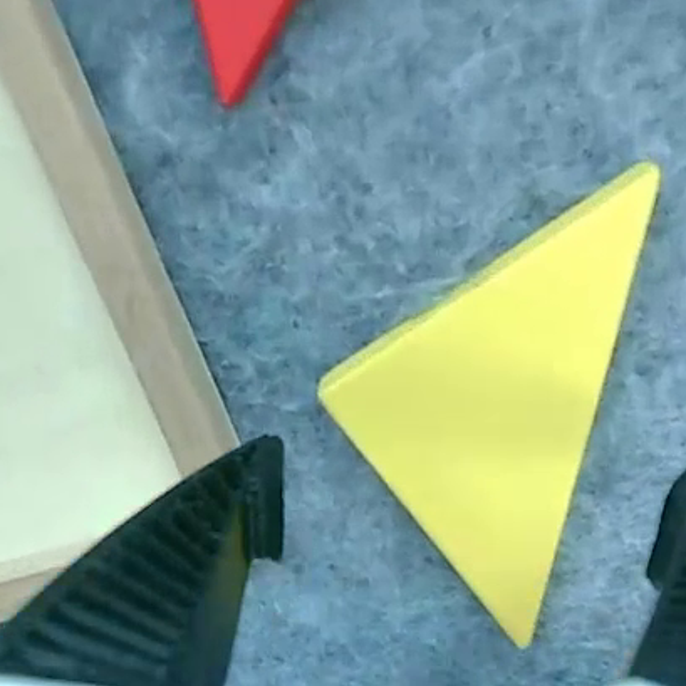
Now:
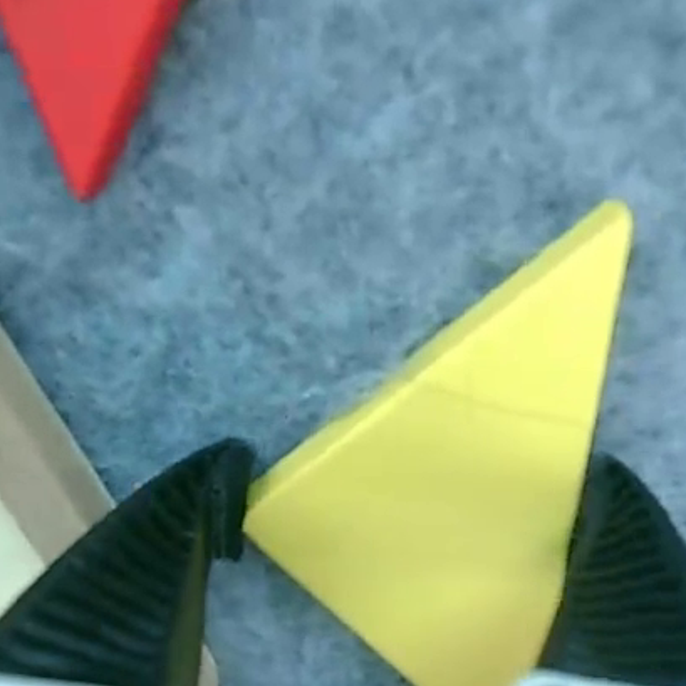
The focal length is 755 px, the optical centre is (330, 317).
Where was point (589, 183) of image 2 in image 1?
[621, 137]
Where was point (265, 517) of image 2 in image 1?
[331, 388]
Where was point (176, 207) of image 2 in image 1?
[293, 125]
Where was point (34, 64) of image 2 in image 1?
out of view
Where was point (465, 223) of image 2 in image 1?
[519, 161]
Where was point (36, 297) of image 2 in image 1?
[170, 189]
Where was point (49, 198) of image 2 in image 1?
[192, 110]
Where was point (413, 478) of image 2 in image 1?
[455, 367]
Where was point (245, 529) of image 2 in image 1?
[313, 396]
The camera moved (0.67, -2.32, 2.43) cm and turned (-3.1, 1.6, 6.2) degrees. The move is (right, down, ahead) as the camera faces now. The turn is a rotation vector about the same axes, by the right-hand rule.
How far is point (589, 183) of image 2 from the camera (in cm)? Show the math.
In image 1: (621, 137)
Lens distortion: small
Corrected for the turn = (621, 137) rotated by (3.1, -1.6, -6.2) degrees = (578, 66)
Disparity in y = 66 - 183 = -117 px
Pixels from centre = 66 - 317 = -251 px
Depth = (focal length * move down - pixels from centre * move ahead) / disparity = (755 * (-2.32) - (-251) * 2.43) / (-117) = (-1751.6 - (-609.93)) / (-117) = -1141.67 / (-117) = 9.8 cm
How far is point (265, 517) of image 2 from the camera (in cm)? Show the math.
In image 1: (331, 388)
Lens distortion: small
Corrected for the turn = (331, 388) rotated by (3.1, -1.6, -6.2) degrees = (315, 348)
Disparity in y = 348 - 517 = -169 px
Pixels from centre = 348 - 317 = 31 px
Depth = (focal length * move down - pixels from centre * move ahead) / disparity = (755 * (-2.32) - 31 * 2.43) / (-169) = (-1751.6 - 75.33) / (-169) = -1826.93 / (-169) = 10.8 cm
